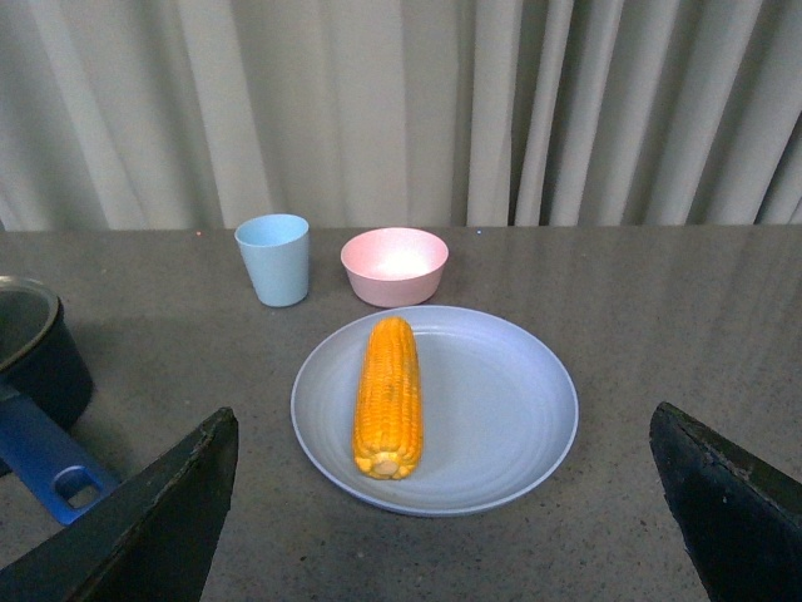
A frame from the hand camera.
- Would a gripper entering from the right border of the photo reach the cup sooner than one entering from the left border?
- no
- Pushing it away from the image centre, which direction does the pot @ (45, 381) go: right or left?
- left
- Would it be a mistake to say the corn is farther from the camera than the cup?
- yes
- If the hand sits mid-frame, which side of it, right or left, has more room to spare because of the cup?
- right
